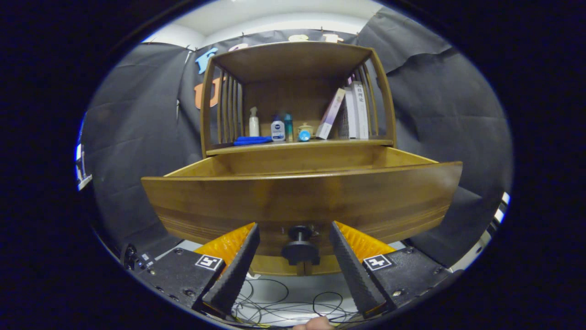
The vector from the blue cloth at (x=252, y=140) to pixel (x=278, y=60) has a length of 390 mm.
Relative to the camera, the blue cloth at (x=252, y=140) is deeper than pixel (x=206, y=120) by 205 mm.
Measured from the camera, pixel (x=220, y=100) sits behind pixel (x=331, y=143) by 66 mm.
